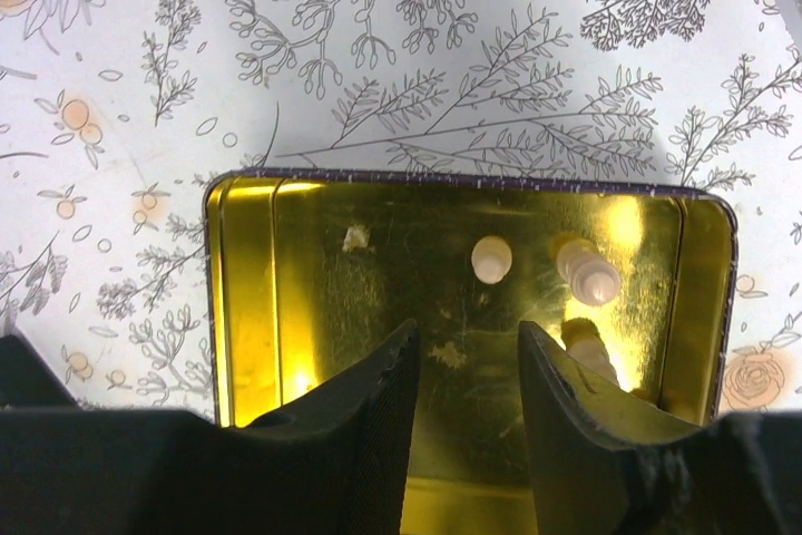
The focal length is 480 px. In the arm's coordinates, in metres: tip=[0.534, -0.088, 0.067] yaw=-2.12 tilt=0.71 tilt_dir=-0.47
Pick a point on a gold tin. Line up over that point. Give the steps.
Gold tin: pixel (341, 245)
Spot straight below the gripper: (480, 294)
Offset right in the image ≈ -0.059 m
Offset up in the image ≈ 0.020 m
Image right, in the arm's axes = (cos(yaw), sin(yaw)) = (cos(-2.12), sin(-2.12)) = (-0.522, -0.853)
Image up, in the arm's axes = (-sin(yaw), cos(yaw)) = (0.853, -0.522)
Move = offset right * image right + offset up * image up = -0.059 * (-0.522, -0.853) + 0.020 * (0.853, -0.522) = (0.048, 0.040) m
Goal = tip + move = (0.534, -0.088) + (0.048, 0.040) = (0.582, -0.048) m
Length of the move = sqrt(0.048^2 + 0.040^2) = 0.062 m
Lined up already (within 0.02 m)? 0.062 >= 0.02, so no
